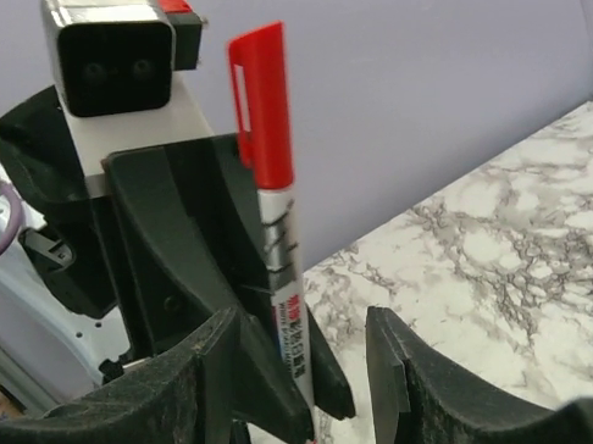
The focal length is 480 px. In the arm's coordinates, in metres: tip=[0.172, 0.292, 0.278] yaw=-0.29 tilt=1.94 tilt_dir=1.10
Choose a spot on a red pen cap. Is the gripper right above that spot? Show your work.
Red pen cap: pixel (256, 51)
Going straight down, the gripper lands at: (303, 314)
Gap right in the image ~ 0.022 m, after correcting for the viewing angle (in raw pixels, the point is left of the landing spot)
Gap up in the image ~ 0.003 m
Image right, in the arm's axes = (cos(yaw), sin(yaw)) = (cos(-0.29), sin(-0.29)) = (0.958, -0.286)
Image up, in the arm's axes = (-sin(yaw), cos(yaw)) = (0.286, 0.958)
Move = gap right * image right + gap up * image up = 0.022 * (0.958, -0.286) + 0.003 * (0.286, 0.958) = (0.022, -0.003) m
Goal = tip + move = (0.172, 0.292) + (0.022, -0.003) = (0.194, 0.289) m
Distance to move = sqrt(0.022**2 + (-0.003)**2) = 0.022 m
Lined up (within 0.02 m)? 0.022 >= 0.02, so no
